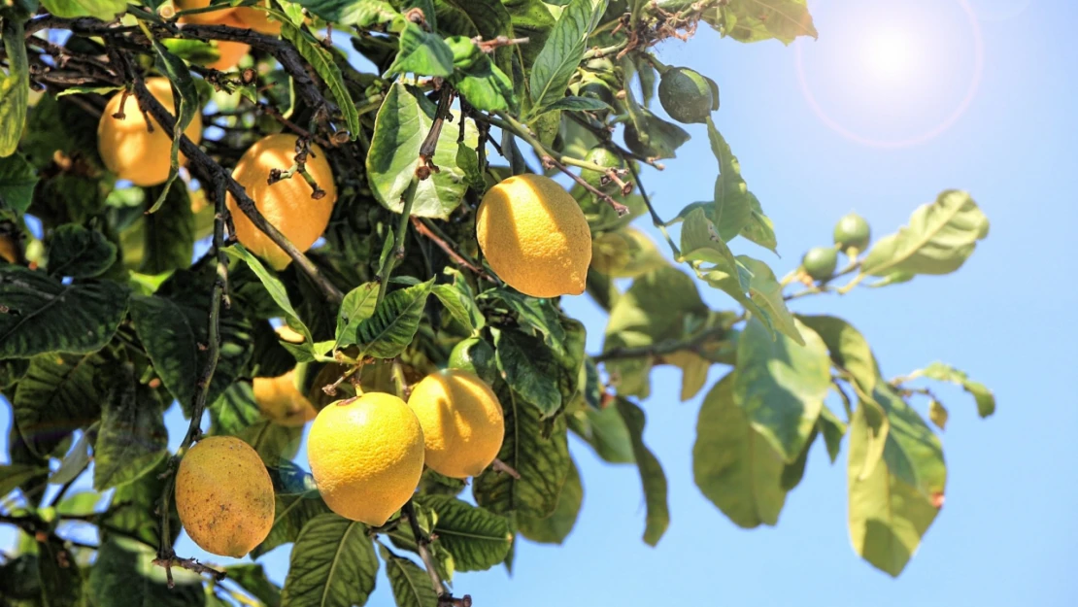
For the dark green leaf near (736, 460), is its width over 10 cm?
no
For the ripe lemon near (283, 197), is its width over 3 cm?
yes
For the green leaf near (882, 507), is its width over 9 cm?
no
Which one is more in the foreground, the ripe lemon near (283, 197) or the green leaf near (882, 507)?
the ripe lemon
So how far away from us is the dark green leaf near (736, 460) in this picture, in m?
about 1.144 m
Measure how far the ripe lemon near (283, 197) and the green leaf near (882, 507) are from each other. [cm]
about 55.4 cm
